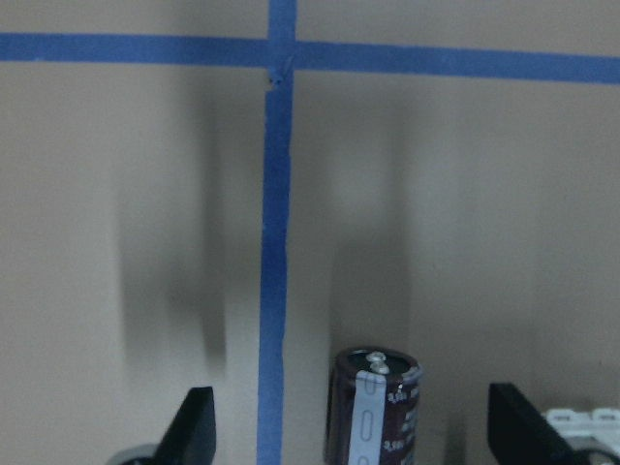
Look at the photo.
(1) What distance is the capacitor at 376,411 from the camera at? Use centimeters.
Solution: Around 14.1 centimetres.
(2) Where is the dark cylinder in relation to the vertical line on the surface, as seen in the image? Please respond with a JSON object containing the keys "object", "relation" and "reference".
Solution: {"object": "dark cylinder", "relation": "to the right of", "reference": "vertical line"}
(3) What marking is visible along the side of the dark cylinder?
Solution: A pale vertical stripe bearing small dark marks runs along its side.
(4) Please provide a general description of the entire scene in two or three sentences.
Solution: The photograph shows a pale, greyish surface crossed by two blue lines that meet near the top. A dark cylindrical item with a metallic top is near the bottom, between two dark gripper fingers. Part of a white object is visible at the lower right edge.
